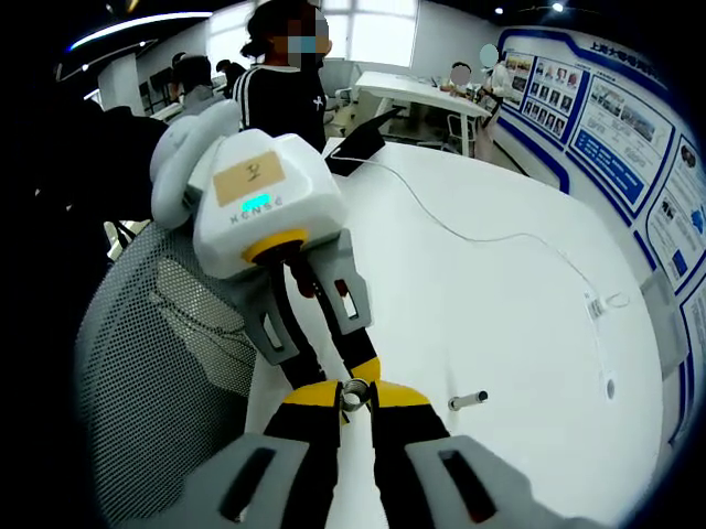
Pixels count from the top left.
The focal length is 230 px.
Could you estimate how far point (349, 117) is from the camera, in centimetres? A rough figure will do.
273 cm
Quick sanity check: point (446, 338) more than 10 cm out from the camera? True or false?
True
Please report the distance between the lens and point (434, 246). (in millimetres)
349 mm
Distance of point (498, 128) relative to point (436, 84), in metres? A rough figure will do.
1.57 m
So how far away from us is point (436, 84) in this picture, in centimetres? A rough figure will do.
211 cm
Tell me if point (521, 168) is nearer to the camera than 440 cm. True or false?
True
